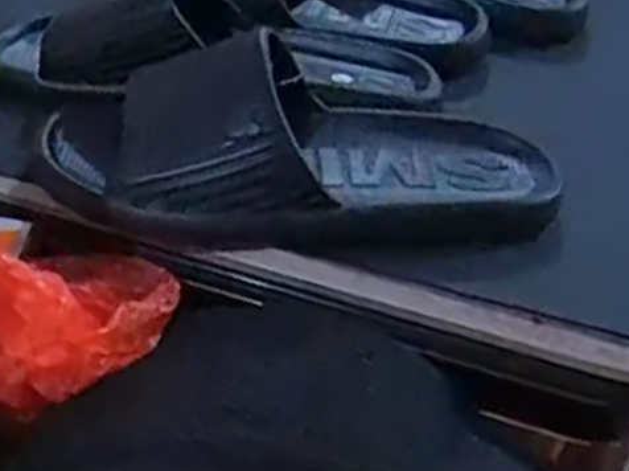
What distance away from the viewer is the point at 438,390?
1.534ft

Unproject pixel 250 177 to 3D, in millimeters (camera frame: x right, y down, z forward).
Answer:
(-32, -28, 476)

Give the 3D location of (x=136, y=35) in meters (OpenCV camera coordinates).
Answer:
(-0.101, -0.114, 0.539)

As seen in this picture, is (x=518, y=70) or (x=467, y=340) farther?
(x=518, y=70)

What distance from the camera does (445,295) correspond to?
0.48m

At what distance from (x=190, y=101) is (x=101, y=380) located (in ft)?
0.46

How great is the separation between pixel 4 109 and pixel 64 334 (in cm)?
20.8

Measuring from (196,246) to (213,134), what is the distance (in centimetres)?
5.9

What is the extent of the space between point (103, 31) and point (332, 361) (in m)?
0.23

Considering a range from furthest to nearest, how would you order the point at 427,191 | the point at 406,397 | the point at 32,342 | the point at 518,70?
the point at 518,70 > the point at 427,191 > the point at 406,397 > the point at 32,342

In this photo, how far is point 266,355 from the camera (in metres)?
0.46

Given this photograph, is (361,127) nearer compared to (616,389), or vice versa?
(616,389)

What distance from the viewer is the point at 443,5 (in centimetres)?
69.7

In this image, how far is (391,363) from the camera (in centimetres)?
47.0

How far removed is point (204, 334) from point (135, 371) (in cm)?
4.0

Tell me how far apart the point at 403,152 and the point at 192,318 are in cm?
15.3

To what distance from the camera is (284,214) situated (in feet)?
1.58

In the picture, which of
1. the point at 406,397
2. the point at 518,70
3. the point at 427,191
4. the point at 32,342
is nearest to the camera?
the point at 32,342

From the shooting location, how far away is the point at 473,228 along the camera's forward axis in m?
0.50

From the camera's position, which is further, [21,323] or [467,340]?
[467,340]

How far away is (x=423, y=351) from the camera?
477mm

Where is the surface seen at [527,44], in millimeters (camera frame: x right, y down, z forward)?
(149, -134, 692)

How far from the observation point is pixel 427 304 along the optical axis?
47.9cm
